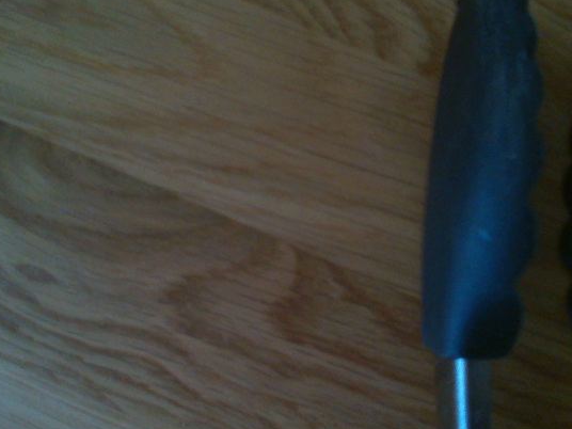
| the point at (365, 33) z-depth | 15.4 centimetres |
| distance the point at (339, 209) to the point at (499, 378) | 5.3 centimetres |
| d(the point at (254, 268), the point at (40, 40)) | 7.4 centimetres |
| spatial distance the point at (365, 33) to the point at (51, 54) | 7.4 centimetres |
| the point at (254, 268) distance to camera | 15.0 centimetres |
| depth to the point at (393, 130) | 15.3 centimetres |
